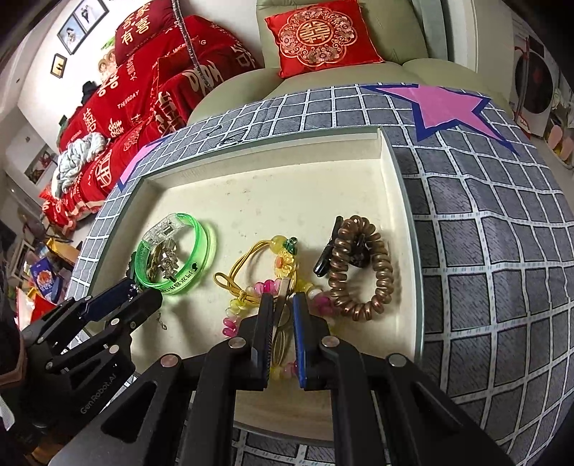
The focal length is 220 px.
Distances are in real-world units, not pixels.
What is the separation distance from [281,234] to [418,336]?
11.9 centimetres

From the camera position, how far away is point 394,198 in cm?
13.8

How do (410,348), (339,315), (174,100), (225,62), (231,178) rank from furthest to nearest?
(225,62) > (174,100) > (231,178) > (339,315) > (410,348)

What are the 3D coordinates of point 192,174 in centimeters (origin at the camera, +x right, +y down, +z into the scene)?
(-10.3, -8.2, 23.4)

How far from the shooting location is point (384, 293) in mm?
110

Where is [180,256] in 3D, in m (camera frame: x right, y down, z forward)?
(-0.092, 0.011, 0.189)

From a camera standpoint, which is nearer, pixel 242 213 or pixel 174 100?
pixel 242 213

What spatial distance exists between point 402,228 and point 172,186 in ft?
0.870

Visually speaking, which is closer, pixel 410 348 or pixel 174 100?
pixel 410 348

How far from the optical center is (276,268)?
0.144m

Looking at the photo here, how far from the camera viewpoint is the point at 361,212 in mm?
156

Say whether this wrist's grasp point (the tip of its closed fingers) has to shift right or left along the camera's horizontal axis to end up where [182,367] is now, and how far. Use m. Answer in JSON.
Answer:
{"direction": "left", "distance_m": 0.036}

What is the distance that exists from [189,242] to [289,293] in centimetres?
11.5

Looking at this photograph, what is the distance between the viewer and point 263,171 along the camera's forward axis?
0.211 metres

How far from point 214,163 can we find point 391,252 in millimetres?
190

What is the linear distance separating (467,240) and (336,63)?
31.66 inches

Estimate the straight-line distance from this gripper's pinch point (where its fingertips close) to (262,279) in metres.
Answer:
0.030

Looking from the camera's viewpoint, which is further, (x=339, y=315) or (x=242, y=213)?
(x=242, y=213)

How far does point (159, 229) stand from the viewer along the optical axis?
0.630 feet

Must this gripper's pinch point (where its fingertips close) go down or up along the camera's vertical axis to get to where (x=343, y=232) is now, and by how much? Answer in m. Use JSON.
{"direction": "up", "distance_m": 0.043}

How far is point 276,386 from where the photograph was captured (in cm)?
11.4

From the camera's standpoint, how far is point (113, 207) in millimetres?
320

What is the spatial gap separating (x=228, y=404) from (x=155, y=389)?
2.7 cm

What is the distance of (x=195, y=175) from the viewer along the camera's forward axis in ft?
0.773

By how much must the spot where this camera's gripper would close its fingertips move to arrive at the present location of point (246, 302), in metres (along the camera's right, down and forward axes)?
(-0.023, 0.000, 0.008)

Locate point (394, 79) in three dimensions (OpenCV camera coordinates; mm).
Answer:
(323, -471, 433)

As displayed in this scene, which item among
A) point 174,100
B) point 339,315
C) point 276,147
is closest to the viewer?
point 339,315
